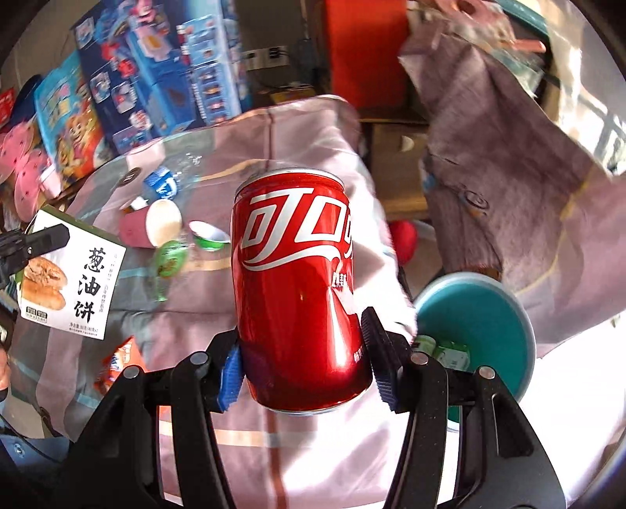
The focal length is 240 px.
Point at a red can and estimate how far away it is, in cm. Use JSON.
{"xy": [303, 349], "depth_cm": 7.6}
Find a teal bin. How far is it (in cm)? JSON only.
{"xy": [468, 308], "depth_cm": 34.5}
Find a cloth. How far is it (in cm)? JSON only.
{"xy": [337, 458], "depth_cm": 14.2}
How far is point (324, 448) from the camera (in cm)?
14.7
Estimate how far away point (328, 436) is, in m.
0.15
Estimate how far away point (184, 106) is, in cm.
43.9
